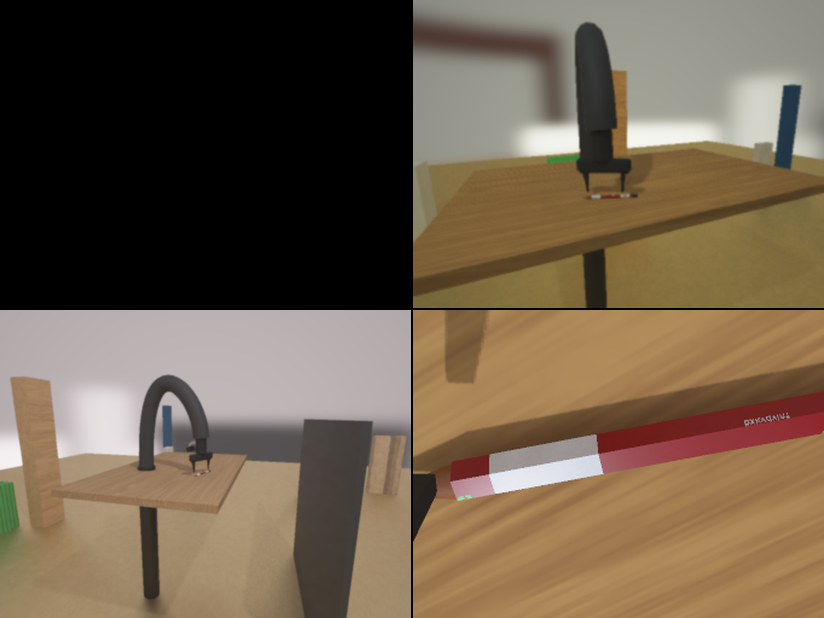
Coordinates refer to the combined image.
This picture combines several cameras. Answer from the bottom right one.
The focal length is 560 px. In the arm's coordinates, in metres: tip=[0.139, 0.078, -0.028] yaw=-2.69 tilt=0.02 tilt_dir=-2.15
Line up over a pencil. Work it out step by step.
Pencil: at (724, 431)
Spot straight below the gripper: (663, 462)
Offset right in the image: about 0.011 m
Offset up in the image: about 0.007 m
Image right, in the arm's axes = (cos(yaw), sin(yaw)) = (cos(-2.69), sin(-2.69)) = (-0.900, -0.436)
Image up, in the arm's axes = (-sin(yaw), cos(yaw)) = (0.436, -0.900)
Move = offset right * image right + offset up * image up = 0.011 * (-0.900, -0.436) + 0.007 * (0.436, -0.900) = (-0.007, -0.011) m
New position = tip + move = (0.139, 0.078) + (-0.007, -0.011) = (0.132, 0.067) m
Distance to move = sqrt((-0.007)^2 + (-0.011)^2) = 0.013 m
Lined up before the move (within 0.02 m)? 0.013 < 0.02, so yes
